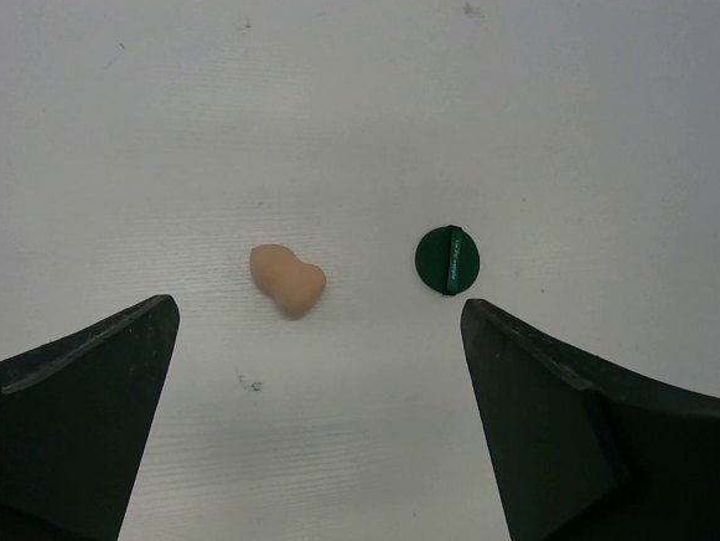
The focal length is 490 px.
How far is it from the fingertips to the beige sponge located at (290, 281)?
170 mm
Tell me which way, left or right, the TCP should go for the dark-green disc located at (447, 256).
Right
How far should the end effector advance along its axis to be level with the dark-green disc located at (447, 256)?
148 mm
